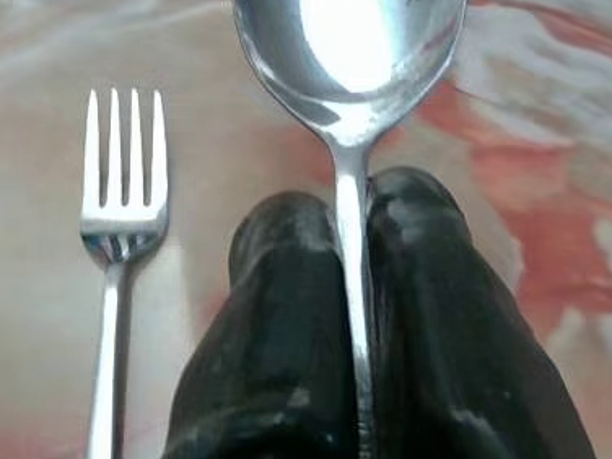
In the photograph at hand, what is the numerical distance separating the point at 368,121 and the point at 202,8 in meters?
0.152

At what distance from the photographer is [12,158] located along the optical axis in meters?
0.182

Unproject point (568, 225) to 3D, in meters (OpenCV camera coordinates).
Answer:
(0.074, -0.001, 0.184)

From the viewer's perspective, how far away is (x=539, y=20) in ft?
0.859

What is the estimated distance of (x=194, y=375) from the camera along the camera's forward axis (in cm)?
7.5

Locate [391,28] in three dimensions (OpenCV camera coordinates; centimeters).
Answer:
(1.4, -3.4, 11.2)

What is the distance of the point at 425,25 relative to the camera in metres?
0.112

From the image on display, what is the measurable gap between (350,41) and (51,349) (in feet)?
0.299

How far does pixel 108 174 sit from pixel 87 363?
5.4 cm

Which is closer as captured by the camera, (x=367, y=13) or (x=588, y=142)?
(x=367, y=13)

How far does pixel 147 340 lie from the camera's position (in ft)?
0.479

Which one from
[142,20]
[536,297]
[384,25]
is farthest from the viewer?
[142,20]

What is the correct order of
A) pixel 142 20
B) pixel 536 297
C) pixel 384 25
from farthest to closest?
pixel 142 20 > pixel 536 297 > pixel 384 25

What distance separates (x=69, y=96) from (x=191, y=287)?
8.1cm

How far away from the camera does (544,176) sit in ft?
0.649

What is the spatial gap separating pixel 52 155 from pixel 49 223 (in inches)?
1.00

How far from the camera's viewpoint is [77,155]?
0.184 meters

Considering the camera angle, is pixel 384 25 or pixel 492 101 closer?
pixel 384 25

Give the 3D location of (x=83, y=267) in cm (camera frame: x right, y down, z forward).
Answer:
(-5.3, 0.9, 15.9)

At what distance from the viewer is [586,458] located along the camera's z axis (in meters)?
0.069

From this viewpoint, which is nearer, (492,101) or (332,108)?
(332,108)

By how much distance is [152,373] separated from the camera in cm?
14.1

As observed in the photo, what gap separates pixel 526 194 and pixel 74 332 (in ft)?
0.423
